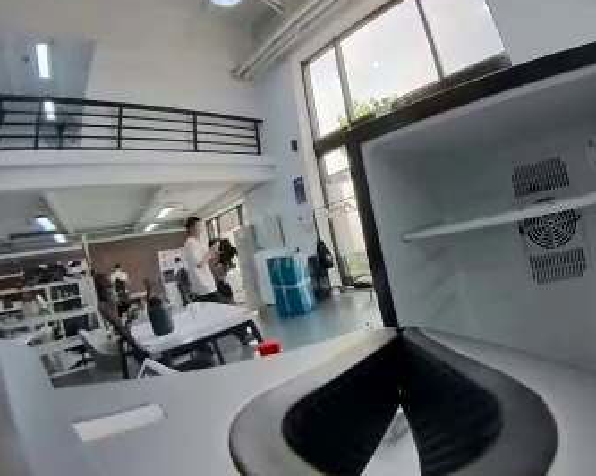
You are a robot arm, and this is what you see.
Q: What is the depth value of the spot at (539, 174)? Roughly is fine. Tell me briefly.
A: That's 0.3 m.
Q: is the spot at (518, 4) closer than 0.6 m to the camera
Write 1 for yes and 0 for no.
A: 0
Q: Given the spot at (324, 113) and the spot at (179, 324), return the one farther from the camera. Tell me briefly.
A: Farther: the spot at (324, 113)
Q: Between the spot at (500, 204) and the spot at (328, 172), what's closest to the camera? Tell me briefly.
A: the spot at (500, 204)
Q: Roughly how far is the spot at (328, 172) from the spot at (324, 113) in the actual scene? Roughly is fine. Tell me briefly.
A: approx 1.1 m
